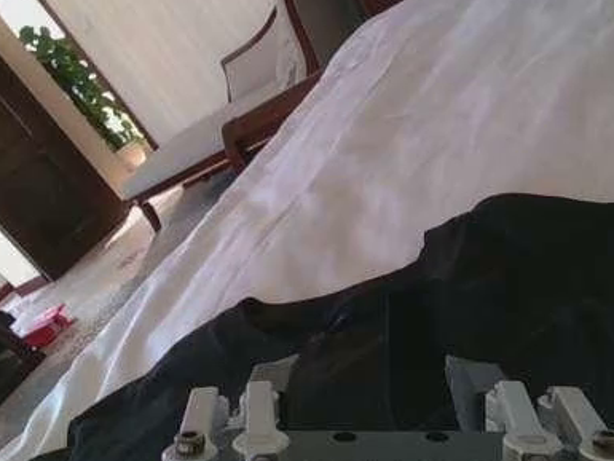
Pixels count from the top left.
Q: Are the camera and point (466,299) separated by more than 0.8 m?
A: No
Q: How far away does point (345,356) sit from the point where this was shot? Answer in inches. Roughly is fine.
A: 15 in
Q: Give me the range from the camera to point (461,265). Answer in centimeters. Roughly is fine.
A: 37 cm
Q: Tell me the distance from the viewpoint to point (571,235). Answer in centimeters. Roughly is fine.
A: 35 cm
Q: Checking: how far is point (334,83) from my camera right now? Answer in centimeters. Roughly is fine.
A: 120 cm
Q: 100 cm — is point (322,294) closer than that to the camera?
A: Yes
